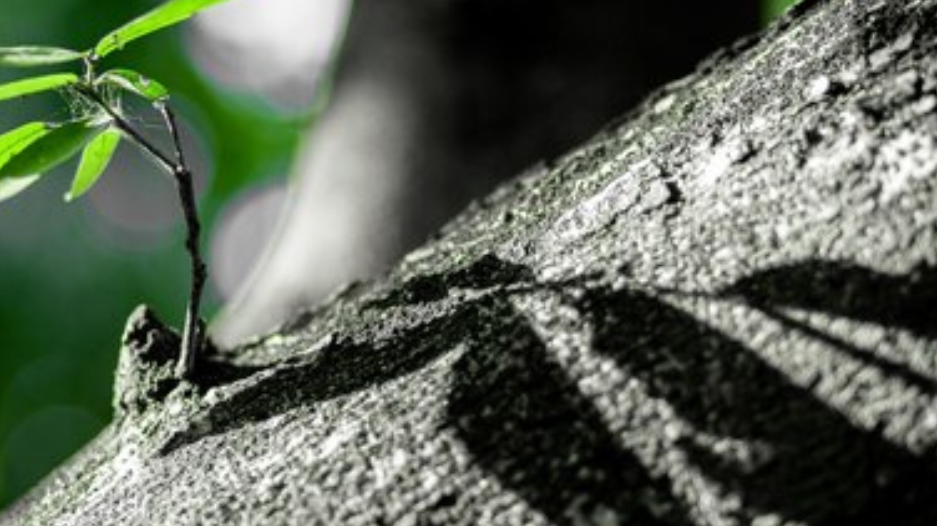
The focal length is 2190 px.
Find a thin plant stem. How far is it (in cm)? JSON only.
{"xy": [190, 228], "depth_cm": 45.2}
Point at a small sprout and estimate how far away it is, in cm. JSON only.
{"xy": [33, 148], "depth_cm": 40.7}
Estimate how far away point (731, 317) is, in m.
0.380
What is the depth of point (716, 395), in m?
0.371
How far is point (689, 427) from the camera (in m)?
0.369
